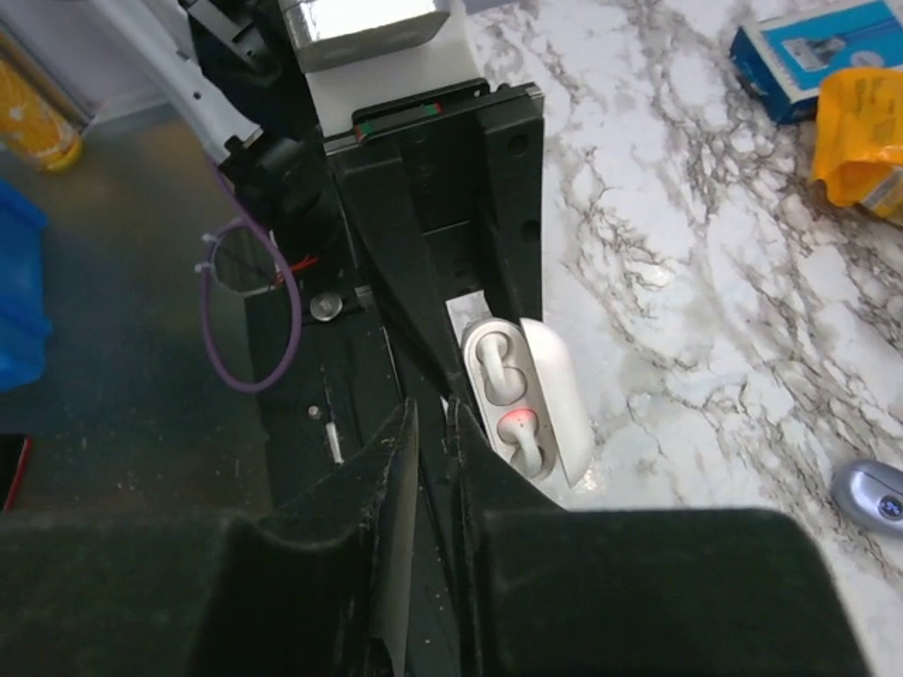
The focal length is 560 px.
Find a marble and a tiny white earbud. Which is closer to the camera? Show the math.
Marble: pixel (725, 306), depth ≈ 48.2 cm
Tiny white earbud: pixel (518, 429), depth ≈ 20.2 cm
Comparison: 20.2 < 48.2
Closer to the camera: tiny white earbud
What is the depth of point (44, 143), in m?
0.592
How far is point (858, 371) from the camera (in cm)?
44.8
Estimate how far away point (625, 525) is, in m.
0.033
